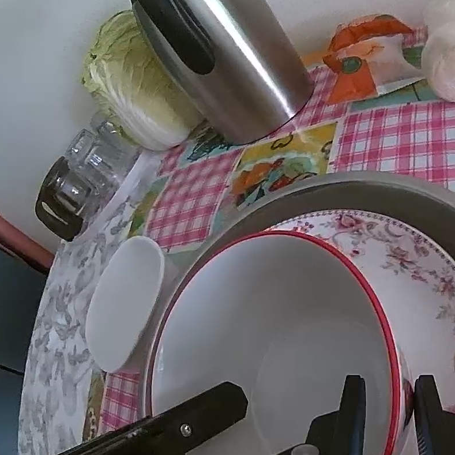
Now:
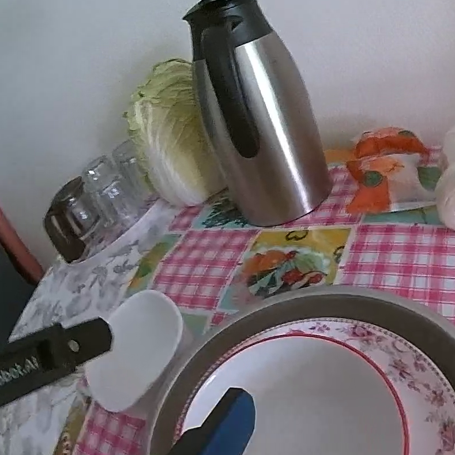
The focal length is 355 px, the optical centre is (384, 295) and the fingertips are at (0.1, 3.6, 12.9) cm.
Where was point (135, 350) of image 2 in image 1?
[123, 300]
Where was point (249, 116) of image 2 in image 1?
[198, 35]
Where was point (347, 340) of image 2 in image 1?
[333, 235]
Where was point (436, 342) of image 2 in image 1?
[440, 220]
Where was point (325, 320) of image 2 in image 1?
[307, 217]
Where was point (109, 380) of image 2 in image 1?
[106, 340]
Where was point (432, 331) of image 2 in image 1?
[434, 208]
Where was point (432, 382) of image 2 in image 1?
[438, 268]
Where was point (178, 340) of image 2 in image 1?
[160, 279]
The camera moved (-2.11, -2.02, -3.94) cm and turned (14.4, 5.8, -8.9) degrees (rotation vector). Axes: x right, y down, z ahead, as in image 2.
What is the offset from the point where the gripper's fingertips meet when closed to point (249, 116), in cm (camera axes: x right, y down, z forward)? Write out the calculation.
Match in image 1: (198, 35)
Lens distortion: too large to triangulate
Estimated depth ≈ 25.9 cm
Right of the camera ≈ -11.5 cm
Down from the camera ≈ -15.2 cm
Offset = (right, down, depth) - fingertips = (-11.5, -15.2, 25.9) - (0.1, 3.6, 12.9) = (-11.6, -18.8, 13.0) cm
Between the fingers? no
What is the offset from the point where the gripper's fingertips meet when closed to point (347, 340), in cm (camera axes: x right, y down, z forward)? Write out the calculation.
Match in image 1: (333, 235)
Lens distortion: small
Without the rotation = (333, 235) rotated by (-14.4, -5.8, 8.9) degrees = (300, 314)
Parallax in x = 300 - 347 = -47 px
Pixels from centre = 300 - 384 = -84 px
Depth = (focal length · move right - pixels from centre · move ahead) / parallax = (355 · (-2.11) - (-84) · (-3.94)) / (-47) = (-749.05 - 330.96) / (-47) = -1080.01 / (-47) = 23.0 cm
Right of the camera = (x - centre x) · depth / focal length = (347 - 384) · 23.0 / 355 = -2.4 cm
Down from the camera = (y - centre y) · depth / focal length = (340 - 295) · 23.0 / 355 = 2.9 cm
Offset = (right, down, depth) - fingertips = (-2.4, 2.9, 23.0) - (0.1, 3.6, 12.9) = (-2.5, -0.7, 10.1) cm
Between the fingers? no
